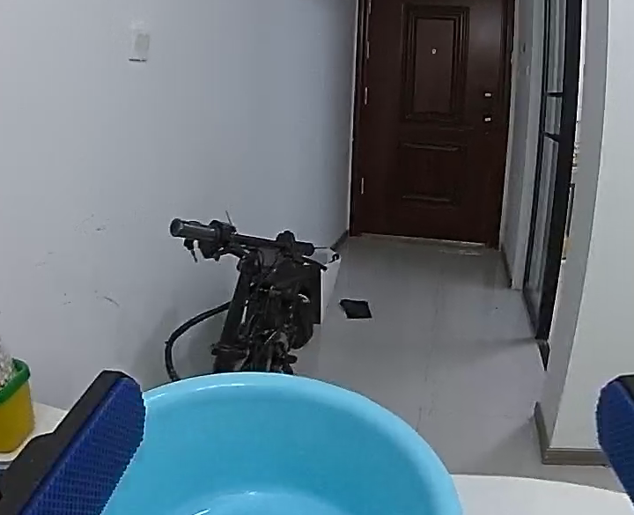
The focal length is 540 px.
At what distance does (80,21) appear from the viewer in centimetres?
108.3

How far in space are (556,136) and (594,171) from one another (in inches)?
44.93

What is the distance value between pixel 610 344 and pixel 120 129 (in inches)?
60.39

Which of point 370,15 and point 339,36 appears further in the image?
point 370,15

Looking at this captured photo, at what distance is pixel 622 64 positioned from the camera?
123.3cm

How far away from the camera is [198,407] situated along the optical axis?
0.46m

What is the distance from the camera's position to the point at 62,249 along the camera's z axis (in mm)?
1159

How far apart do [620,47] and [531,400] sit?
141.5 centimetres

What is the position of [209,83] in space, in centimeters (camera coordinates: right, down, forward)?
(-38.0, -59.5, 178.0)

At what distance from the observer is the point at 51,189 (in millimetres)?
1098

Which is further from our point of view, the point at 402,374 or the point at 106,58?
the point at 402,374

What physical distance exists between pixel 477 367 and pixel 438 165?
2.13 meters

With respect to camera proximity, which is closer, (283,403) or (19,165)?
(283,403)

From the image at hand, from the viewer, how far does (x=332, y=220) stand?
12.527ft

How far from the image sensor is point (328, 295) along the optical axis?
301.5cm

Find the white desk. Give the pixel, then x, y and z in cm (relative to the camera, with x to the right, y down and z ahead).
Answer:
(546, 503), at (24.1, 27.2, 50.6)

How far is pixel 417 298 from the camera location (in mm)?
3102

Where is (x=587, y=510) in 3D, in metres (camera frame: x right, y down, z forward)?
(0.283, 0.279, 0.485)
